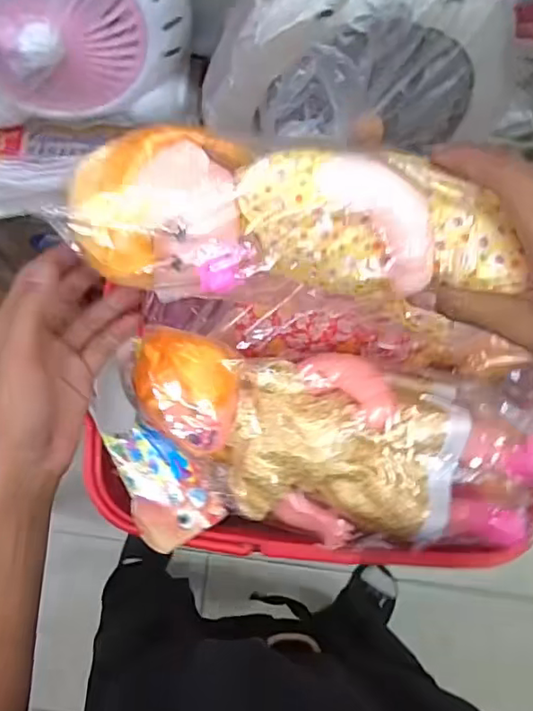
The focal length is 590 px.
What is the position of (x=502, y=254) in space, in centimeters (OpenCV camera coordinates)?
(11.8, -4.9, 32.1)

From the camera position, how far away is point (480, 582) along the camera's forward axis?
1252 mm

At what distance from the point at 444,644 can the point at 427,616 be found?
0.065m

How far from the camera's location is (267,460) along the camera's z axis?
1.457 feet

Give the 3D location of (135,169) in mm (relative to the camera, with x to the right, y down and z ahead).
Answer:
(-66, -89, 296)

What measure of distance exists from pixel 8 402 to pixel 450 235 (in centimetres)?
24.7

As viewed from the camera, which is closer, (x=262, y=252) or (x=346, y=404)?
(x=262, y=252)

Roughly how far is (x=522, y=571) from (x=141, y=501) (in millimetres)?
1039

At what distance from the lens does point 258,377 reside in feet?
1.476

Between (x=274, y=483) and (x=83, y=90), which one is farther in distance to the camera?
(x=83, y=90)

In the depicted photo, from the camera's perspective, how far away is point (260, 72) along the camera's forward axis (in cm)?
49.7

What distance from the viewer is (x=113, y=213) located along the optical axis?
29.1 centimetres

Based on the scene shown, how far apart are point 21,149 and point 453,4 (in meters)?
0.448

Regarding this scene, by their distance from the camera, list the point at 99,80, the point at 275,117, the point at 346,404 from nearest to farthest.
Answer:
the point at 346,404 → the point at 275,117 → the point at 99,80

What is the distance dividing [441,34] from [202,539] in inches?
16.85

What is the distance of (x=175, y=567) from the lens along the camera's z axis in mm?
1273

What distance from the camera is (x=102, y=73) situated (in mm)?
609

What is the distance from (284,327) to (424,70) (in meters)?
0.227

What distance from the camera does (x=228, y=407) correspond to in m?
0.445

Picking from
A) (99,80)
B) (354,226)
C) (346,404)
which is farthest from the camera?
(99,80)

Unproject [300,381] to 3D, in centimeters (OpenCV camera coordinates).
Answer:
(2.4, 2.3, 45.4)

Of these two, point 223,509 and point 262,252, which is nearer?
point 262,252

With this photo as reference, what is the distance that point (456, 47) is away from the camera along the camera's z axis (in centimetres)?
49.4
